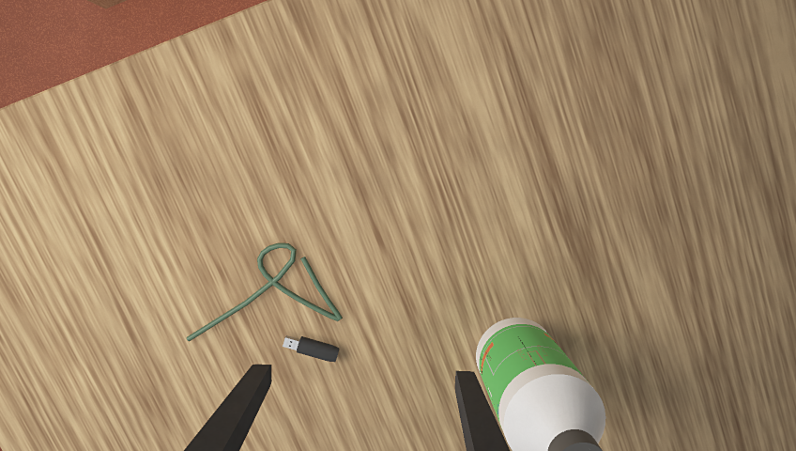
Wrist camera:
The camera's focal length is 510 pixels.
The move that takes the tool tip to the bottle located at <538, 390>, in its own frame, is 9.8 centimeters right, 8.2 centimeters down and 13.5 centimeters forward.
Measured against the claw, the point at <733, 0> lies right.
The lateral correction needed for the plug located at <312, 348> is to the left.
